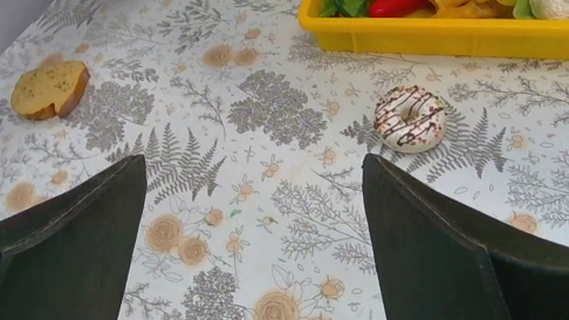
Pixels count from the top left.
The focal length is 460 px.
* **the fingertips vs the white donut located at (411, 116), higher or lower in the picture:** lower
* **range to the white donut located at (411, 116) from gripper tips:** 338 mm
